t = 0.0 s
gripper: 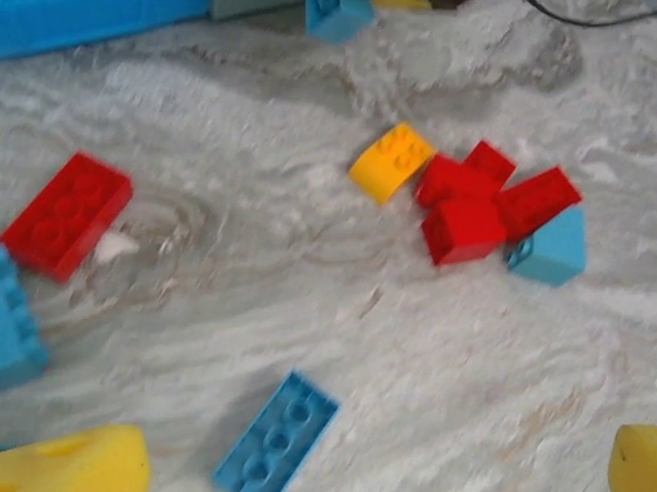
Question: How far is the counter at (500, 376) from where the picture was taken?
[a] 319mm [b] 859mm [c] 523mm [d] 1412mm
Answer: a

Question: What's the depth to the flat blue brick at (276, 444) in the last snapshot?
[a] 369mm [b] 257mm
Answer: b

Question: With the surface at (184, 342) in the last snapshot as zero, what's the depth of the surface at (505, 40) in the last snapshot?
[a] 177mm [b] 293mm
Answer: a

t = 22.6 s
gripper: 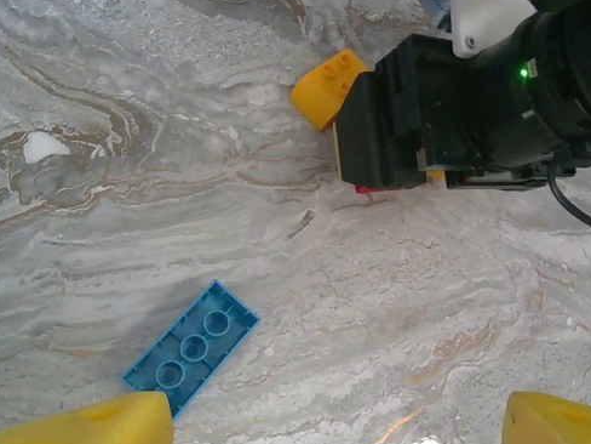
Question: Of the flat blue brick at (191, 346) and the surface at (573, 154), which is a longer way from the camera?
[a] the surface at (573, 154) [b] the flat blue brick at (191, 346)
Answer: b

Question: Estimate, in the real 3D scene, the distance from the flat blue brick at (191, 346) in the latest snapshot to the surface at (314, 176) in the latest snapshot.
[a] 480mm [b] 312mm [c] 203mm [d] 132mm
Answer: d

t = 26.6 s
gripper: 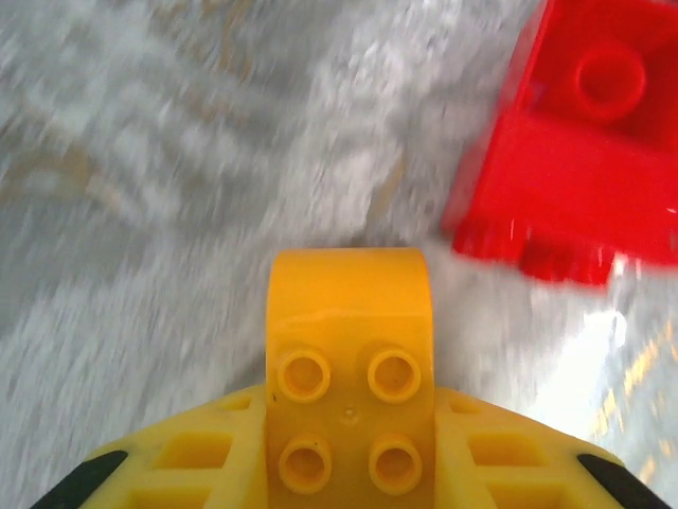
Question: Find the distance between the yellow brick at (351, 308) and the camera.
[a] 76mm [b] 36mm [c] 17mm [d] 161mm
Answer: a

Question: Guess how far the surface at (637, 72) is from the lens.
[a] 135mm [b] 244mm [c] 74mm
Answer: c

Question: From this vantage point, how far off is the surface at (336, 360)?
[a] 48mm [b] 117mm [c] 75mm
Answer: c

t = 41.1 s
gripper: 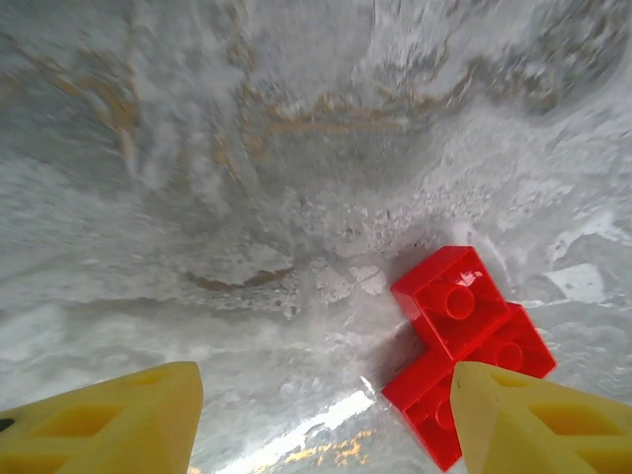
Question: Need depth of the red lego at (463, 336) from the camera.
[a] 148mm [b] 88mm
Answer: a

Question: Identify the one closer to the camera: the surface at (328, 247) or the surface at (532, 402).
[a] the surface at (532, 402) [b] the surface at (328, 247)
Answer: a

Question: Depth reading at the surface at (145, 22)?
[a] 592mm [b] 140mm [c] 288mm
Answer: b

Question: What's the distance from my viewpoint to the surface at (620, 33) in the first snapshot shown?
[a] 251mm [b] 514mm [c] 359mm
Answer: b

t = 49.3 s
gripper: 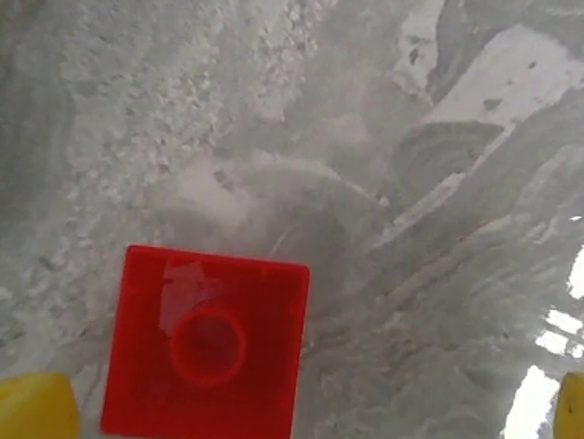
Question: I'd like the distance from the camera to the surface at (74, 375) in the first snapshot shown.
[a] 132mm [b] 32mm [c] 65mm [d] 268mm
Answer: d

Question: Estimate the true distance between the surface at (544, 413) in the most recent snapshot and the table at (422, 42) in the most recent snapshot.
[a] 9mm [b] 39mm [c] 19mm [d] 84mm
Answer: d

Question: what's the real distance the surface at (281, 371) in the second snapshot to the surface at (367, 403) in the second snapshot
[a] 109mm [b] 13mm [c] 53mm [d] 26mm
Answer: c

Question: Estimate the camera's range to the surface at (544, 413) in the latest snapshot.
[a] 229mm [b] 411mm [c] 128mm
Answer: c

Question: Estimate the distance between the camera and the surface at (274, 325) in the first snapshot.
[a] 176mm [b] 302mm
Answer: b

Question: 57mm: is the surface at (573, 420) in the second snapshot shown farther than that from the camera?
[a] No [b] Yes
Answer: b

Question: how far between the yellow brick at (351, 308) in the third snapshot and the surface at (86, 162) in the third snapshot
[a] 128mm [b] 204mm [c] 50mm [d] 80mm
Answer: d

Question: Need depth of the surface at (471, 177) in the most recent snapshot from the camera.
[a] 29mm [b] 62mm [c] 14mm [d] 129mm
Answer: d

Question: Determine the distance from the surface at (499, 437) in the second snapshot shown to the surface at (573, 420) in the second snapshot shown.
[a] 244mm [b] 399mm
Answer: a

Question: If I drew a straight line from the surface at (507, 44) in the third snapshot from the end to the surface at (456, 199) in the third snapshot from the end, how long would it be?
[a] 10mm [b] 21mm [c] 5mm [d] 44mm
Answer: d

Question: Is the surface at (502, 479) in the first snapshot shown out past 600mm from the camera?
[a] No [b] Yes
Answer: a

